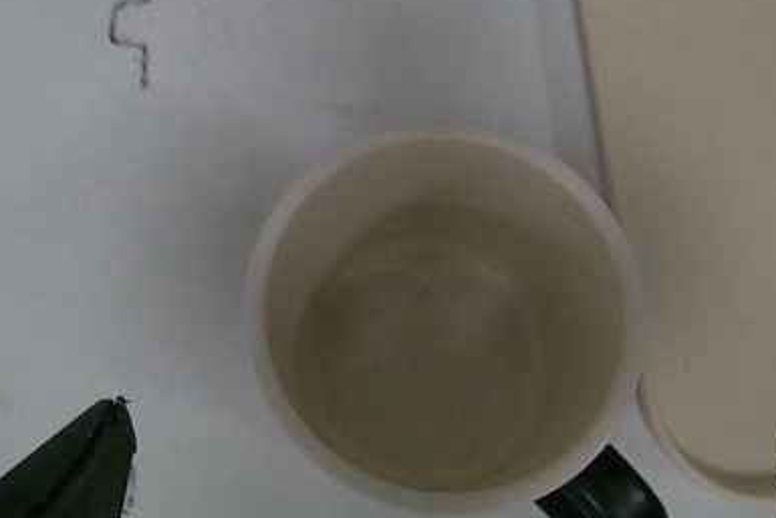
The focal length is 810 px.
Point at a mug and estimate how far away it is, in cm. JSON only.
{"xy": [446, 323], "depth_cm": 27.7}
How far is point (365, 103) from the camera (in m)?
0.30
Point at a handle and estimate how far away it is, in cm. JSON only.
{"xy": [607, 508], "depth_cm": 19.6}
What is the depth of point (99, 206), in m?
0.29
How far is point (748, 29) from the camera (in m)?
0.32
